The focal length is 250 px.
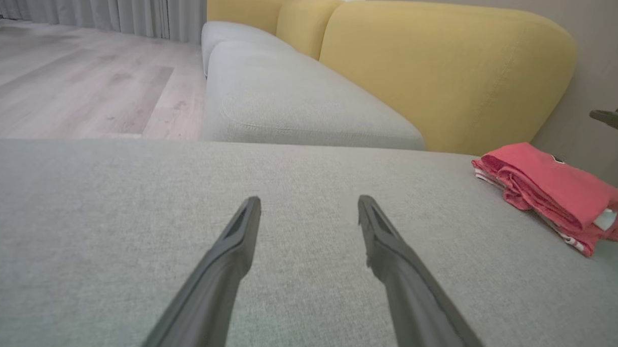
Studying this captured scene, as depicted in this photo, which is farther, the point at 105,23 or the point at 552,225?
the point at 105,23

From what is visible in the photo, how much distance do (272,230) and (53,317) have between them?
0.427ft

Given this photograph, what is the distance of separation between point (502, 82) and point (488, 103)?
5.4cm

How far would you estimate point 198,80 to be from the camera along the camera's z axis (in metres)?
1.745

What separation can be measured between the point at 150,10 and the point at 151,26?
15.7 cm

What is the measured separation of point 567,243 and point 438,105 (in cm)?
51.1

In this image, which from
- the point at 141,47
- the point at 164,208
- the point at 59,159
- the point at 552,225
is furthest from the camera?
the point at 141,47

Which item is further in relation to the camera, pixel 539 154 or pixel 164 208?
pixel 539 154

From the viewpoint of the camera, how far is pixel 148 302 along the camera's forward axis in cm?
12.9

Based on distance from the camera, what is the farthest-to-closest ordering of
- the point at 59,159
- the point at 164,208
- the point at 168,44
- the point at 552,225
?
the point at 168,44
the point at 552,225
the point at 59,159
the point at 164,208

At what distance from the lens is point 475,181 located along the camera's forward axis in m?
0.367

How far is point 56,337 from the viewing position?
10.6 centimetres

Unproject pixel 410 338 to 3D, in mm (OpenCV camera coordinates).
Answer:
(25, 41, 58)

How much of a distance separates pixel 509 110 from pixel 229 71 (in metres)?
0.768

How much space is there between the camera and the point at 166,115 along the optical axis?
118.5cm

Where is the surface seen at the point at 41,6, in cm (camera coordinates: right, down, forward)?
(-277.2, -174.1, 238.1)

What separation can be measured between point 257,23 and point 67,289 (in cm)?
270.2

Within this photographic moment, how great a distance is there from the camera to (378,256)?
80 millimetres

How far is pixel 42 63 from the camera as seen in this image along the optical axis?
4.726 ft

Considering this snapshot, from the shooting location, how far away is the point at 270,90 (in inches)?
23.84

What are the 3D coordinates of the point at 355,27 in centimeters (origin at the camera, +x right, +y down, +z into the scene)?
(21.1, -66.7, 113.6)

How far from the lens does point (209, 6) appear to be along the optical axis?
2.300 meters

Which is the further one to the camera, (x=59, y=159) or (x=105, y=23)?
(x=105, y=23)
